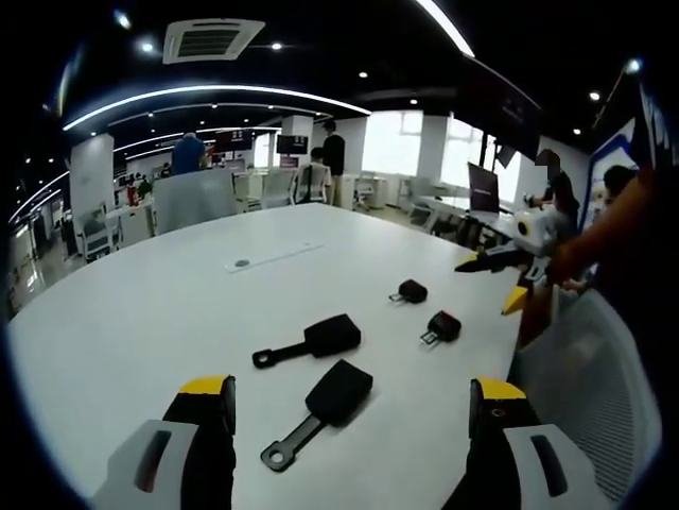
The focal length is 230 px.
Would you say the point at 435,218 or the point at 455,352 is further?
the point at 435,218

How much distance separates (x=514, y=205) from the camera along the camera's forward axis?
314.1 cm

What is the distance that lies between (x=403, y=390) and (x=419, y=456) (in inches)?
3.70

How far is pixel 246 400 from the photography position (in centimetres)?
21.7

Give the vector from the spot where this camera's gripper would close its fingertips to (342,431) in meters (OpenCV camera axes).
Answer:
(-0.011, 0.115, 0.082)

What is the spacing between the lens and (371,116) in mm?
4688

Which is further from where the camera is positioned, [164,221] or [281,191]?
[281,191]

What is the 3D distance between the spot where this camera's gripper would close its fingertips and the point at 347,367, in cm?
14.3

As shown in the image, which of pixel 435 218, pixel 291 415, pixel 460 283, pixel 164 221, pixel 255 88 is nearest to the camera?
pixel 291 415

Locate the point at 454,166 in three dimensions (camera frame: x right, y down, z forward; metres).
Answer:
(2.158, -2.148, 3.859)

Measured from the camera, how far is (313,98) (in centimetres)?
392.0

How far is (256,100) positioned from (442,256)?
18.249 ft

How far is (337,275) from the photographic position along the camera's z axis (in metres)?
0.510

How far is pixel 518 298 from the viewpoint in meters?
0.249

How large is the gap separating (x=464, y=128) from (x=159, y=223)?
4958 mm

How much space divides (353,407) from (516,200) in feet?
14.454

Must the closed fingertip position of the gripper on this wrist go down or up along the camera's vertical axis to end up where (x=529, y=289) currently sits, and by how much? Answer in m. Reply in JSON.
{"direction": "up", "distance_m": 0.032}

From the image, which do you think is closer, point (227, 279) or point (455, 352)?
point (455, 352)

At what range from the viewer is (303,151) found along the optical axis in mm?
3615

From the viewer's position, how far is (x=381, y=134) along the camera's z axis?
15.397ft

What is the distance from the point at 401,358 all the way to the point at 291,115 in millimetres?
6546

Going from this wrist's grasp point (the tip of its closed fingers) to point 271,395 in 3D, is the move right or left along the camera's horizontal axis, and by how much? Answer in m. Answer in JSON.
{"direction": "left", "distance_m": 0.097}

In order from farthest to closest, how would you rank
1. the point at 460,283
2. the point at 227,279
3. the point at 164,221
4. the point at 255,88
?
the point at 255,88 → the point at 164,221 → the point at 460,283 → the point at 227,279

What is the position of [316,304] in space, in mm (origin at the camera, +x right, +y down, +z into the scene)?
(-59, 61, 408)

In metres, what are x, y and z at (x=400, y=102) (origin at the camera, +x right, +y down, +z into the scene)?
(1.173, -3.842, 3.948)

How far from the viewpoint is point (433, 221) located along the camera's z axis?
2.344 m

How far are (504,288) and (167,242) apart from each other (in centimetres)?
113.0
